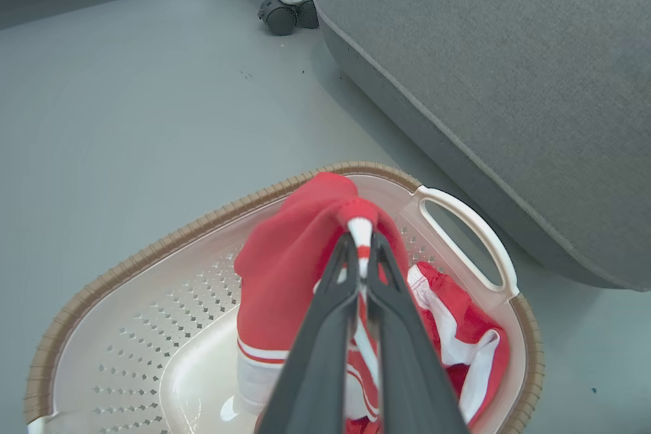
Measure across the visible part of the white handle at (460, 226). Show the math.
True size ≈ 10.7 cm
Edge pixels: (425, 187), (518, 291)
Apparent size = √((518 - 425)² + (291 - 187)²) = 140 px
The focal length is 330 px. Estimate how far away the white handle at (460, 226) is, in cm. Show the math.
Depth = focal length × true size / apparent size = 330 × 10.7 / 140 = 25.2 cm
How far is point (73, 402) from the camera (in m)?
0.181
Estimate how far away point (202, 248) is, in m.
0.243
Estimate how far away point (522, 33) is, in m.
0.268
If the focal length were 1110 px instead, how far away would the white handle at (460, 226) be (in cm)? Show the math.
Depth = focal length × true size / apparent size = 1110 × 10.7 / 140 = 84.8 cm
